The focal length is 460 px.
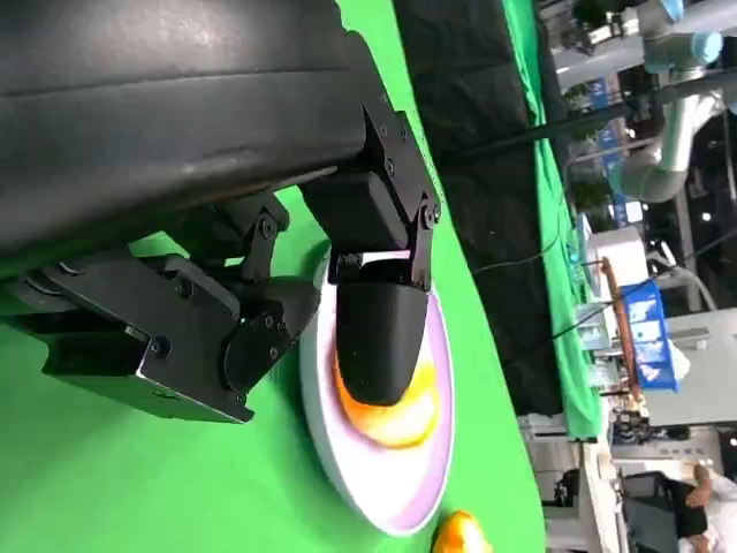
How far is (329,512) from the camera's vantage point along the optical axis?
23.6 cm

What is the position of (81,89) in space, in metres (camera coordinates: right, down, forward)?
(-0.033, -0.021, 0.050)

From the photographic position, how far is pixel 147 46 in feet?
0.183

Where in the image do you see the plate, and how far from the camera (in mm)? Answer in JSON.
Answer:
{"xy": [380, 490], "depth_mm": 273}

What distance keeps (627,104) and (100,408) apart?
32.23 inches

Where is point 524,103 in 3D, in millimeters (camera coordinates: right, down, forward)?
(261, -307, 788)

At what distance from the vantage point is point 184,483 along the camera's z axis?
165 millimetres

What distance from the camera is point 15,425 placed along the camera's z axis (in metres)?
0.123

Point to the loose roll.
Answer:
(461, 536)

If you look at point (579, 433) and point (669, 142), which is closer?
point (579, 433)

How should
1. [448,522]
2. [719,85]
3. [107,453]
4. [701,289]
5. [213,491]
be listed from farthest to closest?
[701,289] → [719,85] → [448,522] → [213,491] → [107,453]

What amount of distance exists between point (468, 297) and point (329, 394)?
13.53 inches

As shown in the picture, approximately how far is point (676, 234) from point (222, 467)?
622.3 centimetres

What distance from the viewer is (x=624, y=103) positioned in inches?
28.16

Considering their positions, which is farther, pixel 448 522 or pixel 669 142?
pixel 669 142

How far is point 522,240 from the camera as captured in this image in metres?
0.878

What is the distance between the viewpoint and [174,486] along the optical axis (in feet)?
0.528

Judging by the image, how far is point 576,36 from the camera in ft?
4.440

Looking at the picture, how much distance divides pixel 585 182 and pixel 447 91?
4974 millimetres
